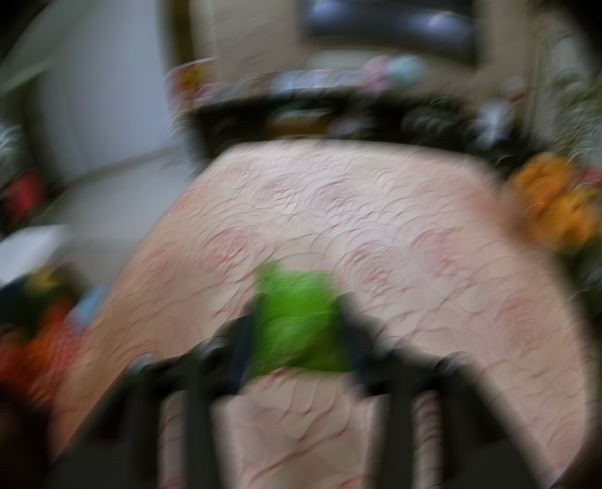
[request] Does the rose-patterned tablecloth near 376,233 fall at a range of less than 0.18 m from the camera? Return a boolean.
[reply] false
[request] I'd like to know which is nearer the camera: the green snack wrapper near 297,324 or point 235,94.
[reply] green snack wrapper near 297,324
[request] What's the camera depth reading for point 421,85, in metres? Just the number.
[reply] 1.133
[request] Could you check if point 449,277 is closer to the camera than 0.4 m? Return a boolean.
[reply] true
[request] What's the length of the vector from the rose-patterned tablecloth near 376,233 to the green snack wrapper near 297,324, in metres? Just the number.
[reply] 0.205
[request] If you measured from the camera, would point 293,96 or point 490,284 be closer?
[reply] point 490,284
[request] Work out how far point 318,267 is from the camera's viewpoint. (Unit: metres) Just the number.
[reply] 0.242
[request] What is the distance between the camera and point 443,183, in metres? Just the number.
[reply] 0.364
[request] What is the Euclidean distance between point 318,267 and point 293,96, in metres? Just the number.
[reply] 1.155
